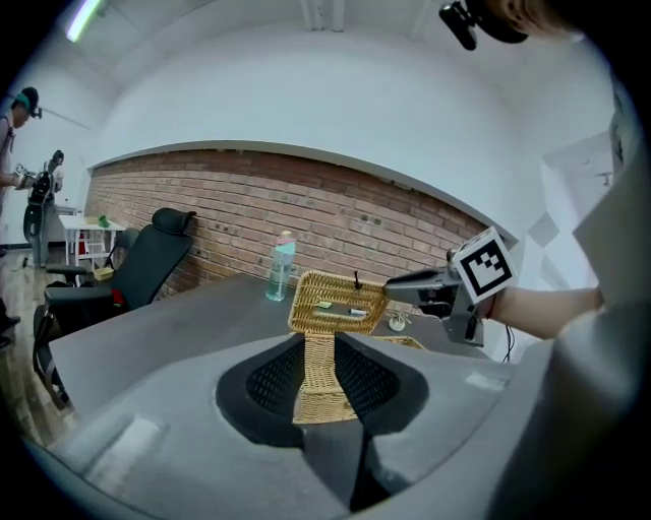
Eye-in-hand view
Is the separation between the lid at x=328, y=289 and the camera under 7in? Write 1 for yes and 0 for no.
0
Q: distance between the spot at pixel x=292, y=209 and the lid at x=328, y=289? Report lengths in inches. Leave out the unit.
25.1
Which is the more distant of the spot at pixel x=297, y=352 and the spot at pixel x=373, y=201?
spot at pixel x=373, y=201
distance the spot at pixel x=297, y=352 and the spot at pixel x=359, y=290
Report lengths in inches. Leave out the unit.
7.1
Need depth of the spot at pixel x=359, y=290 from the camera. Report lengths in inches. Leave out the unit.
10.1
